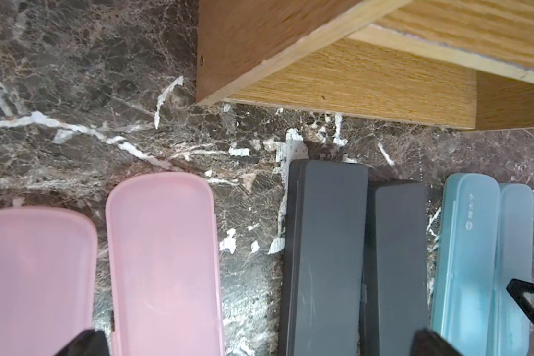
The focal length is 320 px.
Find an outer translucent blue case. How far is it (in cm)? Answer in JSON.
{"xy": [509, 332], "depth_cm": 39.3}
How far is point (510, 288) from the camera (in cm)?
37.5
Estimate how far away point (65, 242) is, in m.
0.198
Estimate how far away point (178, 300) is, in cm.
22.9
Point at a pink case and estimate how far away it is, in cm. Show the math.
Location: (167, 336)
Edge pixels: (114, 318), (221, 311)
Span in pixels = √((221 - 114)² + (318 - 311)²) = 107 px
Actual span ≈ 7.3 cm
Depth = focal length · actual span / span in pixels = 320 · 7.3 / 107 = 21.8 cm
